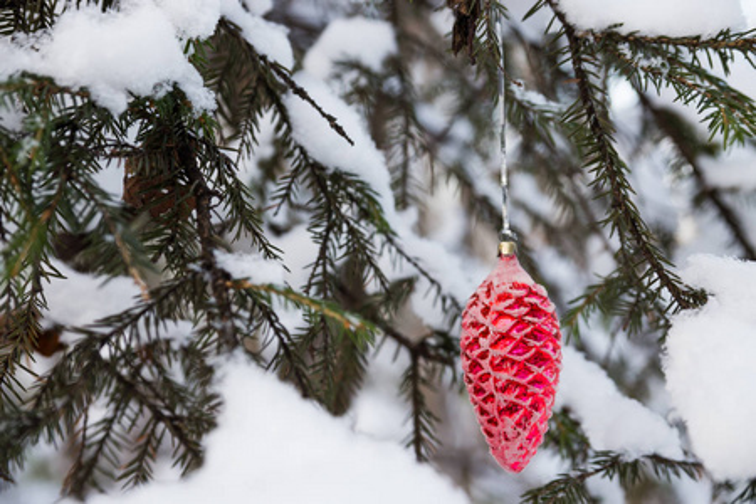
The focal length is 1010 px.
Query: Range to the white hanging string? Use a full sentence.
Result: From the lens, the white hanging string is about 37.8 cm away.
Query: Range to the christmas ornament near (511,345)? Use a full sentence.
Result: From the lens, the christmas ornament near (511,345) is about 36.2 cm away.
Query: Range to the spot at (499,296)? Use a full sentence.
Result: From the lens, the spot at (499,296) is about 37.0 cm away.
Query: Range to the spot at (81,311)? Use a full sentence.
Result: From the lens, the spot at (81,311) is about 50.9 cm away.
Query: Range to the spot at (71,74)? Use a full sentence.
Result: From the lens, the spot at (71,74) is about 32.9 cm away.
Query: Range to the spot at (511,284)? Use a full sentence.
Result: From the lens, the spot at (511,284) is about 37.1 cm away.
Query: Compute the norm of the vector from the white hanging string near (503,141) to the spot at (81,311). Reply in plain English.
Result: Straight-line distance, the white hanging string near (503,141) to the spot at (81,311): 24.7 cm.
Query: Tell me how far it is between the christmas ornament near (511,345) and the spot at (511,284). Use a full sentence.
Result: Going straight from the christmas ornament near (511,345) to the spot at (511,284) covers 2.3 cm.
